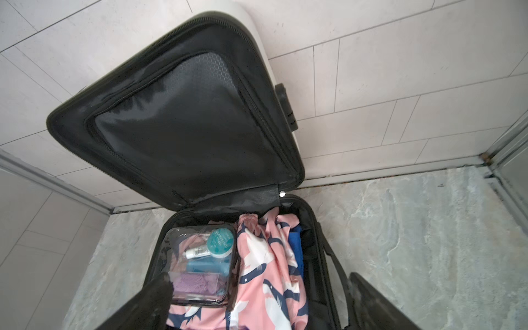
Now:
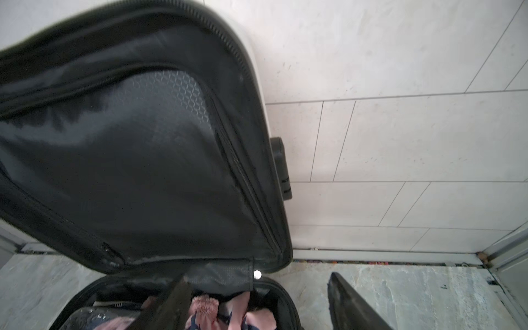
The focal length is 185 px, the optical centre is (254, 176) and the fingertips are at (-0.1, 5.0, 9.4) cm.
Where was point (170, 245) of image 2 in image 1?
[217, 184]
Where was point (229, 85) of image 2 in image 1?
[241, 55]
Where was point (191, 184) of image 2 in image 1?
[227, 131]
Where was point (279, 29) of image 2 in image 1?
out of view
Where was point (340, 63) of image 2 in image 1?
[321, 11]
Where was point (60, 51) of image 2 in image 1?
[146, 59]
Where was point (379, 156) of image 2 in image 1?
[369, 82]
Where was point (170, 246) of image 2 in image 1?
[217, 184]
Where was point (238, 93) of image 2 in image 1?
[248, 59]
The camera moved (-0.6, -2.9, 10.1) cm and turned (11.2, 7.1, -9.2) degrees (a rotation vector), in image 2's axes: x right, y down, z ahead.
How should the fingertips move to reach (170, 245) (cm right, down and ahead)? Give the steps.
Match in image 1: (217, 184)
Lens distortion: small, but non-square pixels can throw off triangulation
Depth by eye ≈ 31.3 cm
Right of the camera ≈ -14.2 cm
Down from the camera ≈ 10.8 cm
Offset = (right, down, depth) - fingertips = (-14.2, 10.8, 31.3) - (-0.1, 5.0, 9.4) = (-14.1, 5.8, 21.9) cm
If I closed now, would that point be between the fingertips? no
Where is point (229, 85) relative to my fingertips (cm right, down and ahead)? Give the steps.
Match in image 1: (241, 55)
Lens distortion: small, but non-square pixels can throw off triangulation
Depth by eye ≈ 13.2 cm
Right of the camera ≈ -1.8 cm
Down from the camera ≈ -6.1 cm
Offset = (right, down, depth) - fingertips = (-1.8, -6.1, 13.2) - (-0.1, 5.0, 9.4) = (-1.7, -11.1, 3.8) cm
If I closed now, would that point be between the fingertips? no
